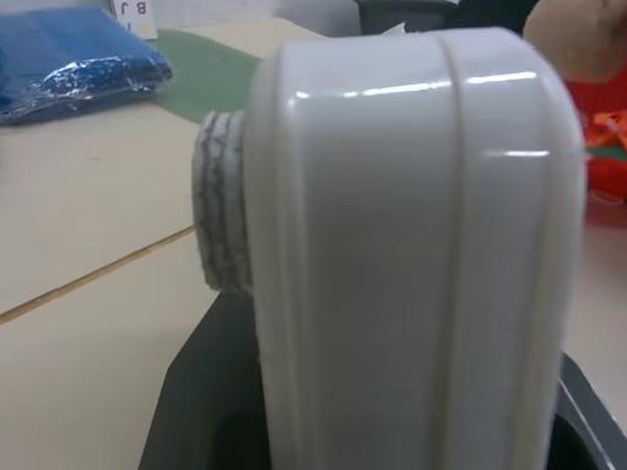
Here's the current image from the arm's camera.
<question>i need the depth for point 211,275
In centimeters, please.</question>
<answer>6.4</answer>
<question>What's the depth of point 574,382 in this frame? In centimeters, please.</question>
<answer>6.9</answer>
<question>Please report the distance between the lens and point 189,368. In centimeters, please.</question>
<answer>6.5</answer>
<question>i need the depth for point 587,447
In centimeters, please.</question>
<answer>6.3</answer>
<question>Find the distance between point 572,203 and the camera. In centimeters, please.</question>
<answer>6.1</answer>
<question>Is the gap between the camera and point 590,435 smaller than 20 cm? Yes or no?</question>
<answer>Yes.</answer>
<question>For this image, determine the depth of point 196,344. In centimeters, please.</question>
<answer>6.8</answer>
